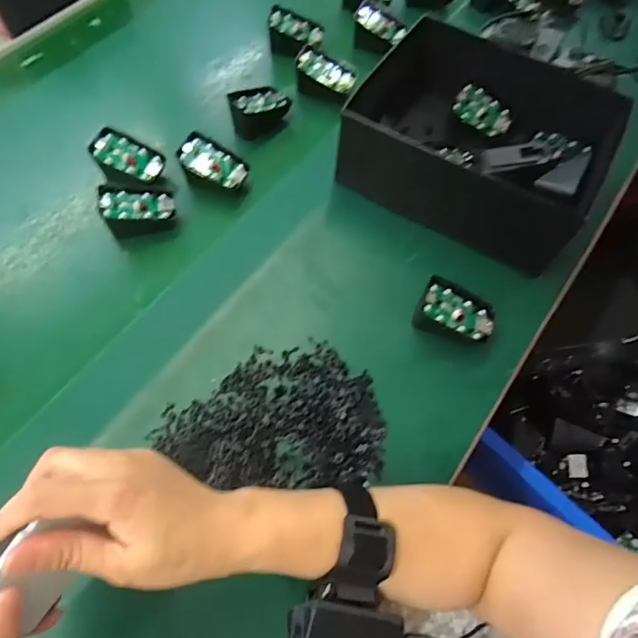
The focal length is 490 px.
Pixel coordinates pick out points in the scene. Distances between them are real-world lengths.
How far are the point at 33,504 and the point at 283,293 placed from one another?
27.4 centimetres

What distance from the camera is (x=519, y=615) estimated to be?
0.277 metres

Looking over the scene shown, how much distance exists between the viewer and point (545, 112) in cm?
52.9

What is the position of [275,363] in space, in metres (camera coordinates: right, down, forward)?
(-0.038, 0.039, 0.426)

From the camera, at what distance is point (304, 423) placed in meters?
0.397

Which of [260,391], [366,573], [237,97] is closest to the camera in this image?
[366,573]

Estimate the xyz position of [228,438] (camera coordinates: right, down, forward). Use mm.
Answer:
(-73, 96, 392)

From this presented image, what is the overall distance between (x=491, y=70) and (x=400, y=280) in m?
0.255

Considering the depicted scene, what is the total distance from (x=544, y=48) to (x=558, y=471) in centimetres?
50.3

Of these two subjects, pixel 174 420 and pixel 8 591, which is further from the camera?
pixel 174 420

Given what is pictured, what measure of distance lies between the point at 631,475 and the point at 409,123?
1.742ft

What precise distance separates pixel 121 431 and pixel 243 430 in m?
0.098

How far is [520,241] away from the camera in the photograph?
475mm

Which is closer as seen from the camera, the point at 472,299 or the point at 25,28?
the point at 472,299

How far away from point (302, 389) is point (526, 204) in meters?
0.271

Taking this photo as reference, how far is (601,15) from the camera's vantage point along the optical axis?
2.123 ft

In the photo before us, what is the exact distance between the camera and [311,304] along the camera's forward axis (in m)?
0.459

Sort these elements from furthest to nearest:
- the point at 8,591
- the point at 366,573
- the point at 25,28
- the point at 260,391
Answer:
the point at 25,28 → the point at 260,391 → the point at 366,573 → the point at 8,591

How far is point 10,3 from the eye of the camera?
1.857 ft

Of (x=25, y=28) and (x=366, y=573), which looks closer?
(x=366, y=573)

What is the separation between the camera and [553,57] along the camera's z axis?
55.7 centimetres

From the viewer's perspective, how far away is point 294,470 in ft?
1.264

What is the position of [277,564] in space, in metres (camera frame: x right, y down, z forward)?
(-0.023, 0.139, 0.276)
